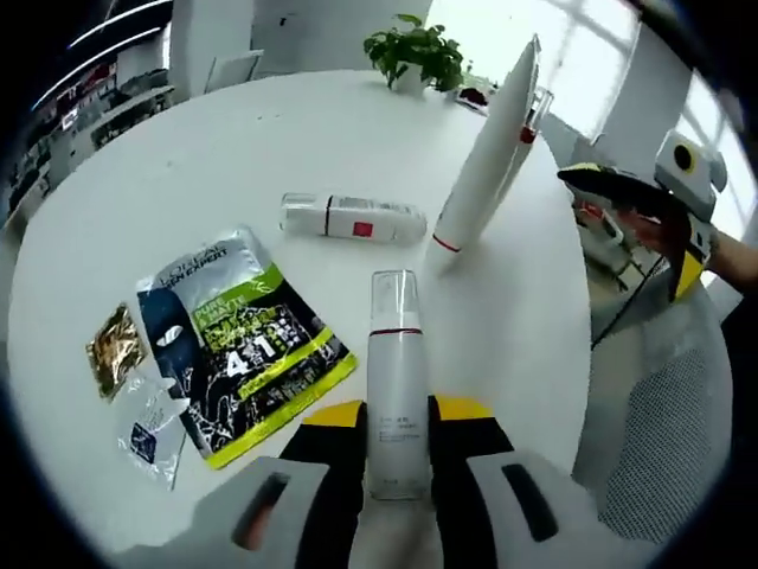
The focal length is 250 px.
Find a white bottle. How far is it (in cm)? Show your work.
Pixel: (394, 379)
Edge pixels: (367, 385), (428, 385)
Size in the image = 428 - 367 = 61 px
True size ~ 2.8 cm
Distance = focal length * true size / size in the image = 250 * 2.8 / 61 = 11.5 cm
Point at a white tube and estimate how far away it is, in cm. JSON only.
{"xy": [483, 154], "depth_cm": 12.4}
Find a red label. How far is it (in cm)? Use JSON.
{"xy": [364, 230], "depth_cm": 20.3}
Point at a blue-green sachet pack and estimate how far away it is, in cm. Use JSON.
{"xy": [237, 343], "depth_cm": 13.6}
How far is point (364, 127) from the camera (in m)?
0.391
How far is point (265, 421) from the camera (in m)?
0.116
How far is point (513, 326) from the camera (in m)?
0.197
